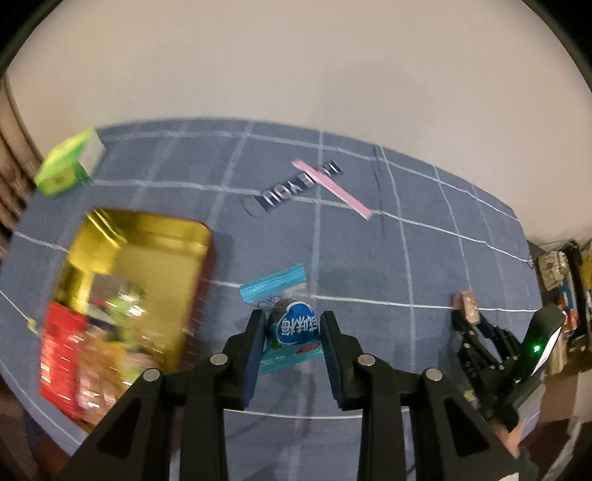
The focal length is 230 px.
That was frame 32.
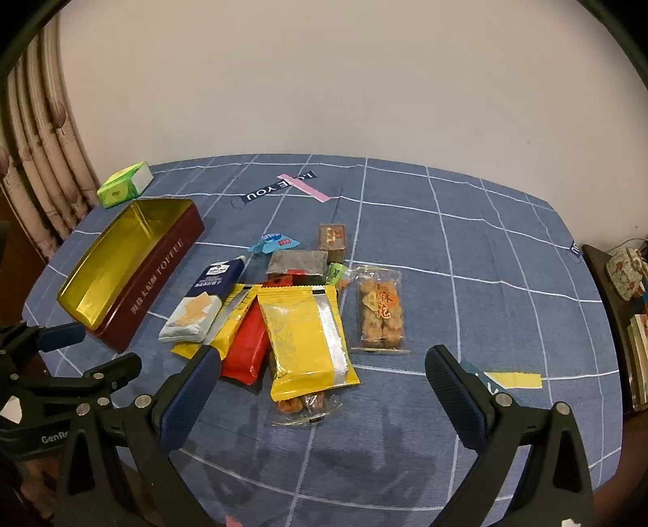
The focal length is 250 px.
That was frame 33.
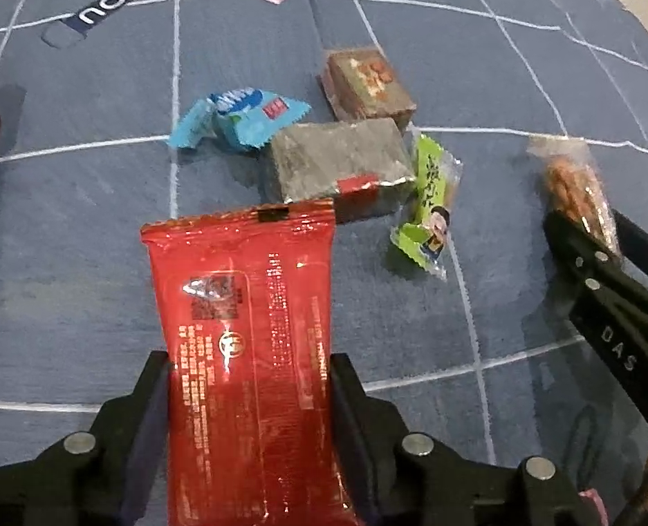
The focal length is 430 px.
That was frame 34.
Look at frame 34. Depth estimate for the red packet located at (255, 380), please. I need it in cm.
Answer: 11.2 cm
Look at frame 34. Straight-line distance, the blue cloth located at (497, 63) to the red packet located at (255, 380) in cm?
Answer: 27.0 cm
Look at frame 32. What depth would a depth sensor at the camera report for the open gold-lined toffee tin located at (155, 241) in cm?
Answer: 23.3 cm
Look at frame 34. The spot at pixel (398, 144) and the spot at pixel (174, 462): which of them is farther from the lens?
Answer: the spot at pixel (398, 144)
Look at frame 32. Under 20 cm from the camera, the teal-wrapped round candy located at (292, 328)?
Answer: yes
